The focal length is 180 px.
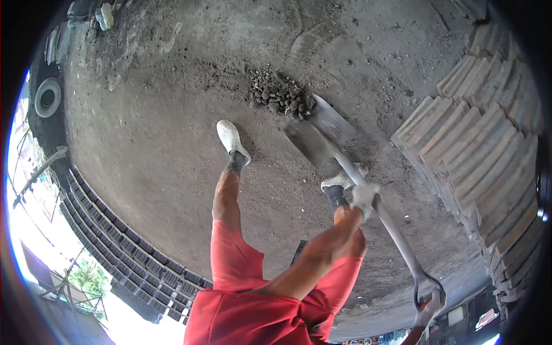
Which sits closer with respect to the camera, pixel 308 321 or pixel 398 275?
pixel 308 321

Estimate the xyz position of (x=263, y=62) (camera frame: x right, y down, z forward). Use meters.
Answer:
(-0.070, -0.490, 0.652)

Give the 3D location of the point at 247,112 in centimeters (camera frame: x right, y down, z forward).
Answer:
(-14.8, -29.4, 78.3)

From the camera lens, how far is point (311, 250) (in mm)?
336

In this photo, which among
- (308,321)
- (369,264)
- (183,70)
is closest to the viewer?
(308,321)

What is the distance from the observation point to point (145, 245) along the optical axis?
1875mm

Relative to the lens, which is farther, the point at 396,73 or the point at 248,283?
the point at 396,73

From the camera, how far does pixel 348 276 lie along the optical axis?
1.396 ft

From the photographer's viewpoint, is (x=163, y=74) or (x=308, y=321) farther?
(x=163, y=74)

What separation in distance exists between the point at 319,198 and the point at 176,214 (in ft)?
3.983

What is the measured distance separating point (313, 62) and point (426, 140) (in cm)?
54.3

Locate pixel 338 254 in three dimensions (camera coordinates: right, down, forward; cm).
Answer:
(13.3, 18.1, 35.9)

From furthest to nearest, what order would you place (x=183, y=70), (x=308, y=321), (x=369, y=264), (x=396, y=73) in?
(x=369, y=264)
(x=183, y=70)
(x=396, y=73)
(x=308, y=321)

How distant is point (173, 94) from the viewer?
78.9 cm

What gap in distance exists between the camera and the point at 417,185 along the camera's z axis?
2.515ft

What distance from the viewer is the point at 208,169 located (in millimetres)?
1021

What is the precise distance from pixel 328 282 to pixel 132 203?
2.119 m

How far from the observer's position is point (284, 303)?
0.194m

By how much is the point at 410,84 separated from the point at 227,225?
2.909ft

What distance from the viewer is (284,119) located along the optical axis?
76.8 cm

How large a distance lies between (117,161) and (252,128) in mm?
1481

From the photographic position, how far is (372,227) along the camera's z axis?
100.6 cm

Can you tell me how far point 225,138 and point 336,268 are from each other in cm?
71.4
